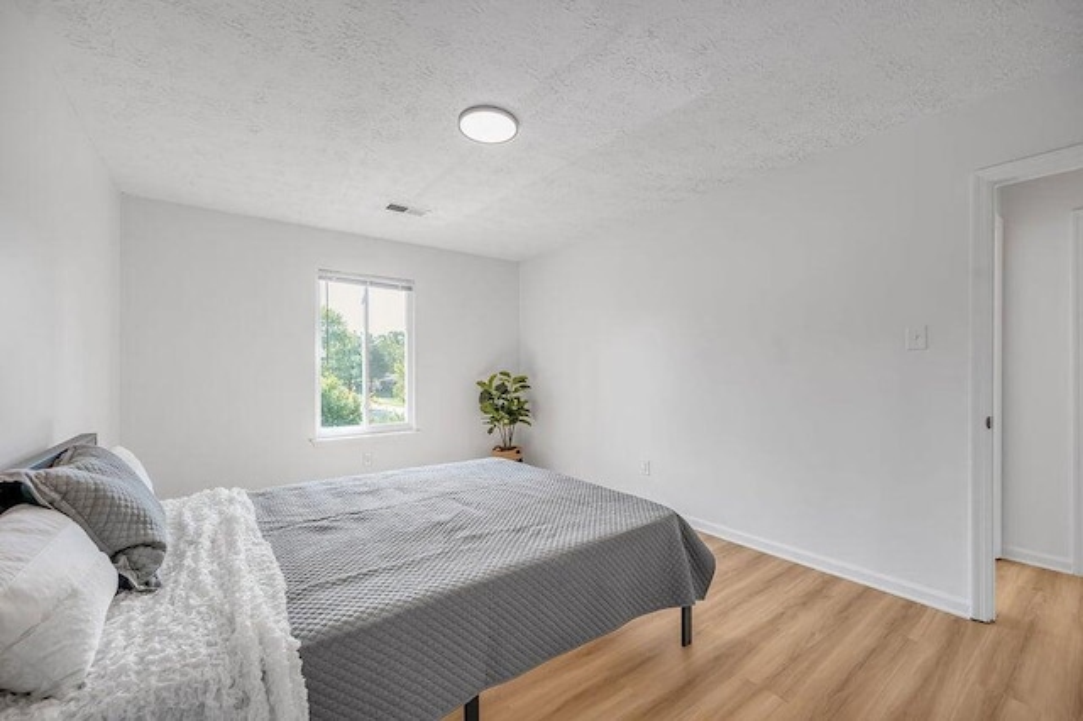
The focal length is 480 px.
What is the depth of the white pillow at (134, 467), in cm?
202.0
